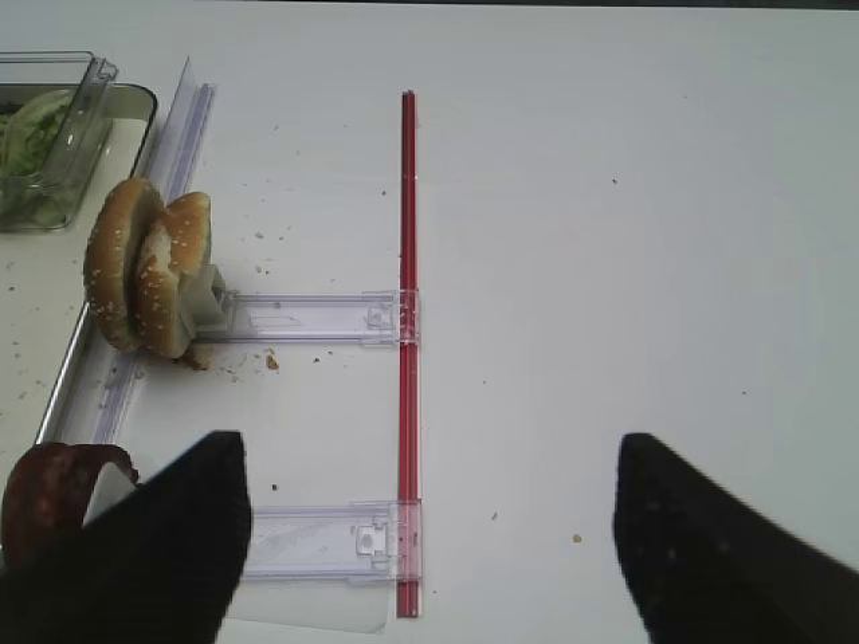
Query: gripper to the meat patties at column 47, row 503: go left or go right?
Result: left
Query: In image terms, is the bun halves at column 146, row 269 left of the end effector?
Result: yes
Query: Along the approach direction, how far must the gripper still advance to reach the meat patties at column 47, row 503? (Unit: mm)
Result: 125 mm
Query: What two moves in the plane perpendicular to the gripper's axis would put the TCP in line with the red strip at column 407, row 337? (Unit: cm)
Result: left by 1.4 cm and down by 9.4 cm
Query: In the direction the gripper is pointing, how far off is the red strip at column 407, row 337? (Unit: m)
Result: 0.266 m
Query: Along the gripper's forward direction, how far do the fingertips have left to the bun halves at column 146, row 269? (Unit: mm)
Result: 213 mm
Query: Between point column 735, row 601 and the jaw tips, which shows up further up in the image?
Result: the jaw tips
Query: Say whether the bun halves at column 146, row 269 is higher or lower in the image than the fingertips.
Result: higher
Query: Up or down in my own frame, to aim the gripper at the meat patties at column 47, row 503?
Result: down
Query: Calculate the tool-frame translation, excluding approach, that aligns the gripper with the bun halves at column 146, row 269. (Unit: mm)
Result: left by 141 mm and down by 31 mm
